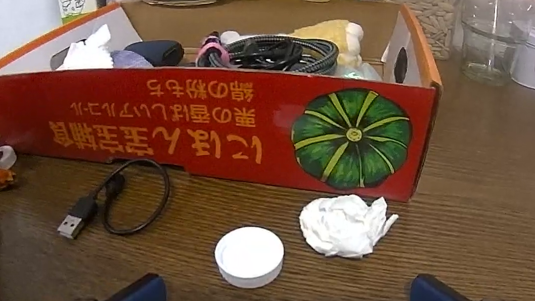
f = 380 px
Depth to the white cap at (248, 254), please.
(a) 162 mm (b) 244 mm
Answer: (a)
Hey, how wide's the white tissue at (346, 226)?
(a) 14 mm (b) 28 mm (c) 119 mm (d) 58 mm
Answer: (b)
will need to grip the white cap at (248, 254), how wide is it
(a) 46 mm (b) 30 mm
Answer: (b)
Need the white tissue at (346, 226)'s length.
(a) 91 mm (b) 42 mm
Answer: (b)
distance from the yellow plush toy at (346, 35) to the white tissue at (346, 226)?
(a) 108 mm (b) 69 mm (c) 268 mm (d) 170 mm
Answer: (d)
